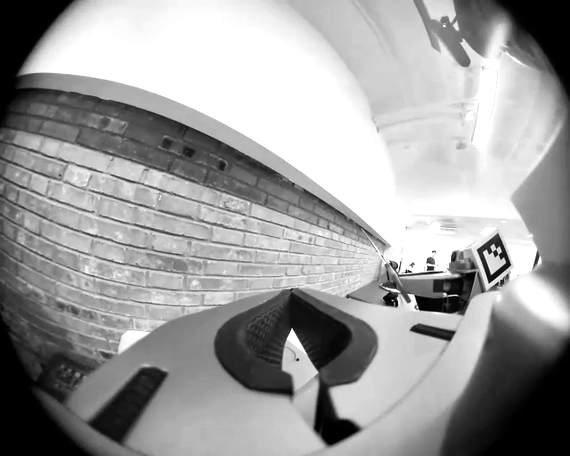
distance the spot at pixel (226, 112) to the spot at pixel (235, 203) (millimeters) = 287
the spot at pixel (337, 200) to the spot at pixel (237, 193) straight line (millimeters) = 503
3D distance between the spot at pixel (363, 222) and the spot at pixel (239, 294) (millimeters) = 1011
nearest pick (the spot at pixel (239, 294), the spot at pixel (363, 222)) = spot at pixel (239, 294)
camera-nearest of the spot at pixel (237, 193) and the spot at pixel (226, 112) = spot at pixel (226, 112)
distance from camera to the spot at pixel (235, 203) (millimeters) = 459
